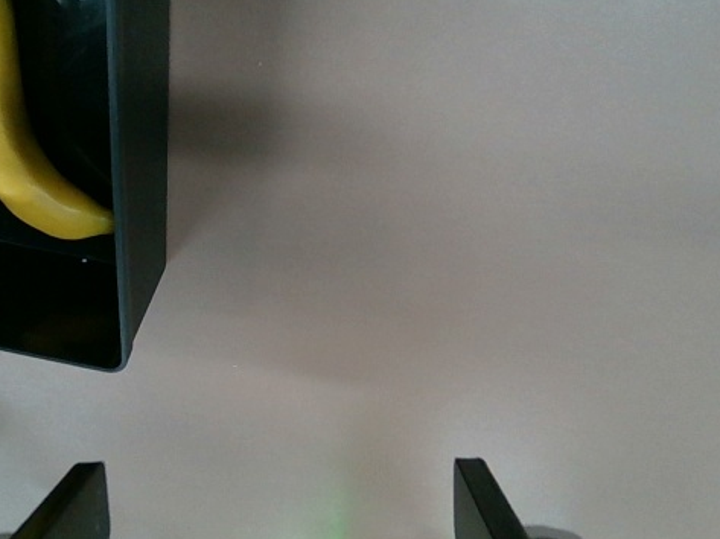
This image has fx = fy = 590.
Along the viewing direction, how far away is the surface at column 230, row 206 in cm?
41 centimeters
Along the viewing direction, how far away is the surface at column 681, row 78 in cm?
34 centimeters
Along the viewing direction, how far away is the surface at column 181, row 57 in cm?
35 centimeters
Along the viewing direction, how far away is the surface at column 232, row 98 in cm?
37 centimeters
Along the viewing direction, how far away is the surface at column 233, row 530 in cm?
62 centimeters
